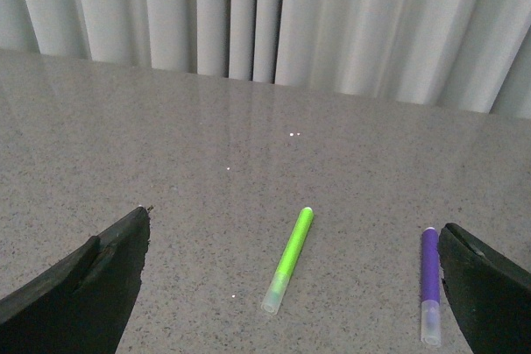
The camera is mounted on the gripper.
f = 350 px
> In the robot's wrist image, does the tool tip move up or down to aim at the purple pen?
Down.
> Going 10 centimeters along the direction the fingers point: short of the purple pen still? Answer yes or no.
Yes.
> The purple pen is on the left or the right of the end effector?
Right.
